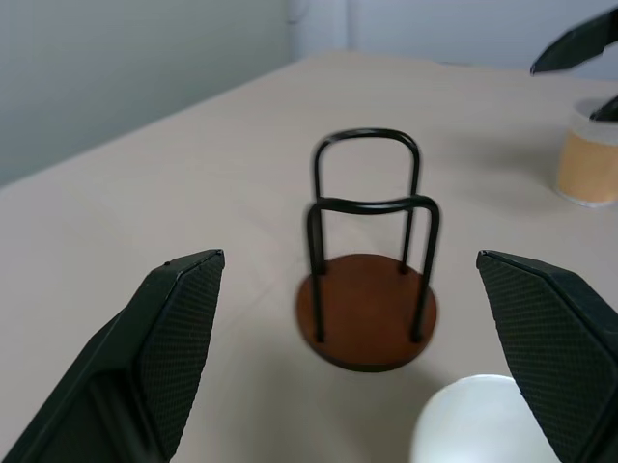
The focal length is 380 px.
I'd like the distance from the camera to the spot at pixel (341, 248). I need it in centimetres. 32.8 centimetres
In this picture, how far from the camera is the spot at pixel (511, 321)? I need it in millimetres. 87 millimetres
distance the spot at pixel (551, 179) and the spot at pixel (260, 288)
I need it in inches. 12.4 inches
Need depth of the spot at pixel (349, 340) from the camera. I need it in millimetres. 247 millimetres
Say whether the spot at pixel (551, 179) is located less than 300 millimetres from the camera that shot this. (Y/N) N
